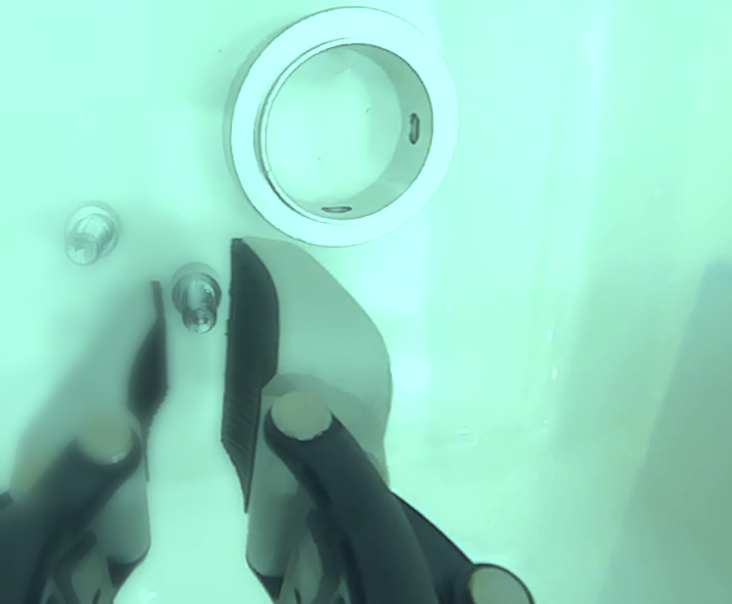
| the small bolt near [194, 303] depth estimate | 5.5 in |
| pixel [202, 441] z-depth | 6.6 in |
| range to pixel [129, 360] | 3.9 in |
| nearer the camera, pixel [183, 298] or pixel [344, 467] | Pixel [344, 467] |
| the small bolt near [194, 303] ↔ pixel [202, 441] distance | 1.9 in |
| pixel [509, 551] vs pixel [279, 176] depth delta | 3.2 in |
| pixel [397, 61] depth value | 5.4 in |
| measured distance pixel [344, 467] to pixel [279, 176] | 3.2 in |
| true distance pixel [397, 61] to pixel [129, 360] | 3.5 in |
